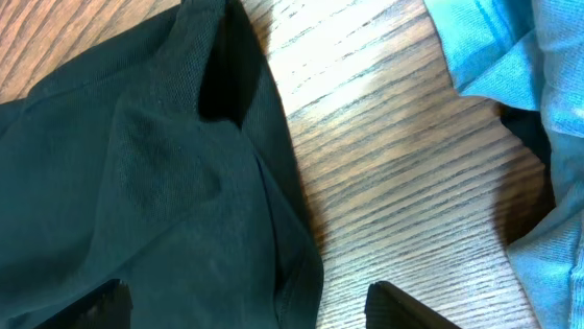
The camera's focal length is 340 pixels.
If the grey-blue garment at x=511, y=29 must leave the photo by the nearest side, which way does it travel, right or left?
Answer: Right.
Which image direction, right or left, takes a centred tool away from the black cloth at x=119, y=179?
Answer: Right.
